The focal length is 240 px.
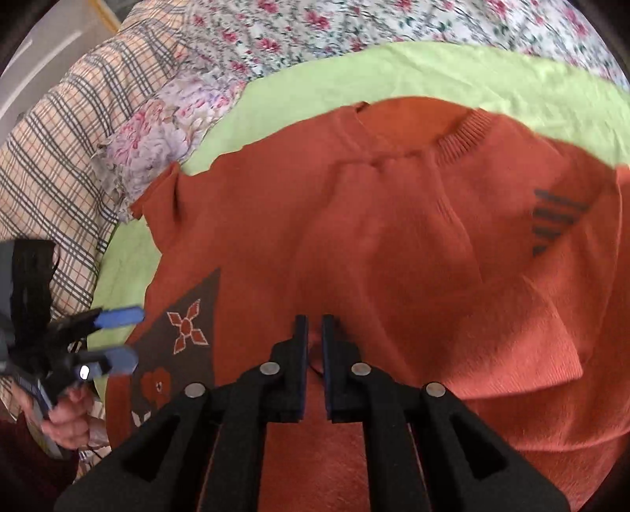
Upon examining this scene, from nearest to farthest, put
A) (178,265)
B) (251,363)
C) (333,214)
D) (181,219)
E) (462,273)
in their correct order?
1. (462,273)
2. (251,363)
3. (333,214)
4. (178,265)
5. (181,219)

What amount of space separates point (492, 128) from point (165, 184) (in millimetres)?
444

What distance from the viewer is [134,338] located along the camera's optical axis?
0.711 feet

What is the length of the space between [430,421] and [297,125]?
30.9cm

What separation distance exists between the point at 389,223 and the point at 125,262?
0.464 metres

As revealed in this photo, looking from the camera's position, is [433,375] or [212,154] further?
[212,154]

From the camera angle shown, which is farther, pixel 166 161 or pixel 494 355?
pixel 166 161

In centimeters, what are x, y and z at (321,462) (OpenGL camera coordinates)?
(0.5, -10.6, -9.4)

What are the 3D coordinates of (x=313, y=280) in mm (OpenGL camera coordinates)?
(1, -12, -148)

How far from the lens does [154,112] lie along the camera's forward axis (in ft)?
1.392

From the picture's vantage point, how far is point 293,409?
0.064 metres

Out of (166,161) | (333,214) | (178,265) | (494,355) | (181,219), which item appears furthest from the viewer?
(166,161)

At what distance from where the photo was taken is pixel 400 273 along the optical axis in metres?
0.132

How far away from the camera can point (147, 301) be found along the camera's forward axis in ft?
0.764

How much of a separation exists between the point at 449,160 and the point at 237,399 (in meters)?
0.198

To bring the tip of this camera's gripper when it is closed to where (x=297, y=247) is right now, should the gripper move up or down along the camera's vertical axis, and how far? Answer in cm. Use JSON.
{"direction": "up", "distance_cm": 4.5}

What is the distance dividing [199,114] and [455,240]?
0.601 meters

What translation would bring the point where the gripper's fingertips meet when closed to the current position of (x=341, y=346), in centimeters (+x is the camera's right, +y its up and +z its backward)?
(1.1, 0.1, 3.4)

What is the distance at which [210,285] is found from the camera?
197 millimetres

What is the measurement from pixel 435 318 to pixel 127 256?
498 mm

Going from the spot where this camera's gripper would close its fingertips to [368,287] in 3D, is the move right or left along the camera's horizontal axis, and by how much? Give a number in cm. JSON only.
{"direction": "right", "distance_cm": 3.1}

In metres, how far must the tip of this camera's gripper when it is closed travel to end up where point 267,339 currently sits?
0.037

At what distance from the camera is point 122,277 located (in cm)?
34.2

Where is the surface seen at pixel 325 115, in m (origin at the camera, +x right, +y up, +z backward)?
(0.015, 0.166, -0.244)

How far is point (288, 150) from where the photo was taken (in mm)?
243

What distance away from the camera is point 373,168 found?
179mm

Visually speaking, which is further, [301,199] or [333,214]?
[301,199]
